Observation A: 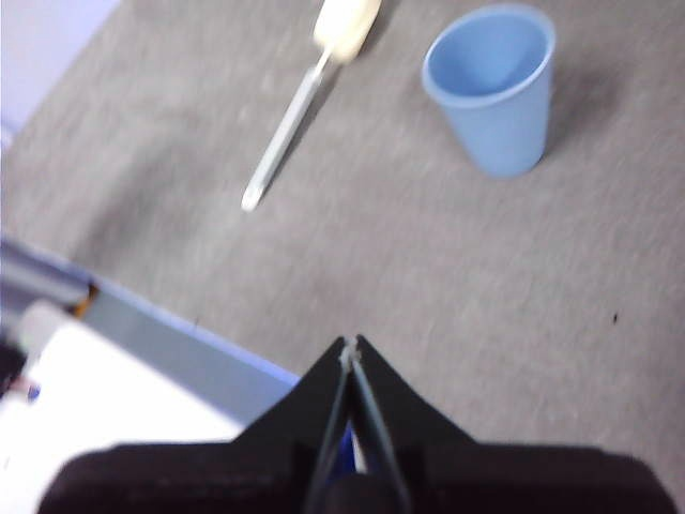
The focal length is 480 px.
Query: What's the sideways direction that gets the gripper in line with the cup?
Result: right
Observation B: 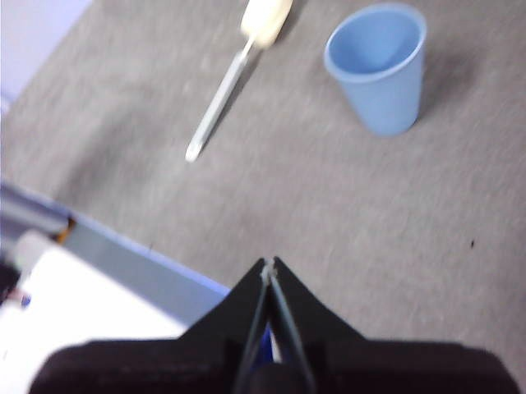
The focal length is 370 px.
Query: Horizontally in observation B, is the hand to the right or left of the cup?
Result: left
